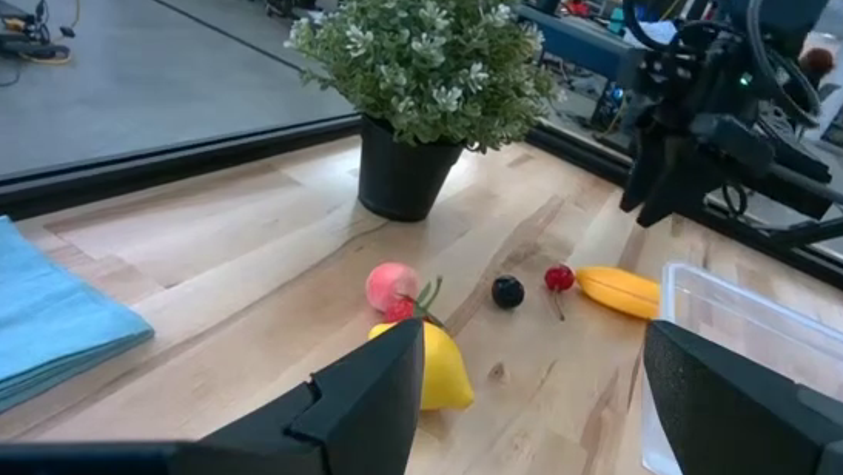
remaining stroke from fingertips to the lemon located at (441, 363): 13 centimeters.
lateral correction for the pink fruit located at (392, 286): Left.
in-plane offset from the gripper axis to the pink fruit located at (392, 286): Left 8 centimeters, down 8 centimeters.
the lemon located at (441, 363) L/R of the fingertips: Left.
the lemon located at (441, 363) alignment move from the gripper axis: Left 4 centimeters, down 9 centimeters.
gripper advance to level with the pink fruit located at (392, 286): 21 centimeters.
